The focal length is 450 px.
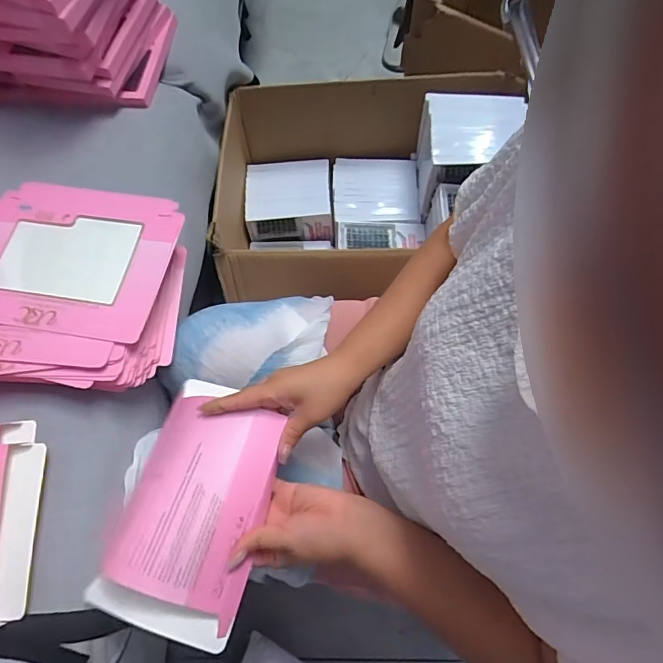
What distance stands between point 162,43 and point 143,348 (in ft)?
1.729

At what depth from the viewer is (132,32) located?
0.663 meters

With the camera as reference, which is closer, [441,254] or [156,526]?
[156,526]

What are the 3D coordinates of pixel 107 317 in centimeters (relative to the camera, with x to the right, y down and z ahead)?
(-24.1, -1.5, 48.5)

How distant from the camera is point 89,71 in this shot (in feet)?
2.047

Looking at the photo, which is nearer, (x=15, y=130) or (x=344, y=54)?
(x=15, y=130)

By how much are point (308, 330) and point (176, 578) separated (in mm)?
285

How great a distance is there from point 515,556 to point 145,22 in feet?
2.692

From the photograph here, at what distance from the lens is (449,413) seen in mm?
305

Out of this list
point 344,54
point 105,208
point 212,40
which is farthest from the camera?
point 344,54

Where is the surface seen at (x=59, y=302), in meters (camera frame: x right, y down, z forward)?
(-0.299, -0.032, 0.495)

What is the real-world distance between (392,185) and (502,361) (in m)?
0.722

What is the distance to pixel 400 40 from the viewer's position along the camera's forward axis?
100.1cm

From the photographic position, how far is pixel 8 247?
524 mm

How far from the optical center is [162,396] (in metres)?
0.545

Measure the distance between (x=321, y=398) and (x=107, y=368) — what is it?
0.227 meters

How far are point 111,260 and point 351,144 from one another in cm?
58.6

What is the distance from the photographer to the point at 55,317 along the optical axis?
48.8 centimetres

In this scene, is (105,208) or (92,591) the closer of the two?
(92,591)

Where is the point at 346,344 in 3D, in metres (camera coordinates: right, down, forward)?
(0.014, 0.013, 0.447)

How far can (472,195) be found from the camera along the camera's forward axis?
39.7 cm

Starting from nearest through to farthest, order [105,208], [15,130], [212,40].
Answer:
[105,208] < [15,130] < [212,40]

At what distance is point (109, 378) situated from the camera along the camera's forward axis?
18.45 inches
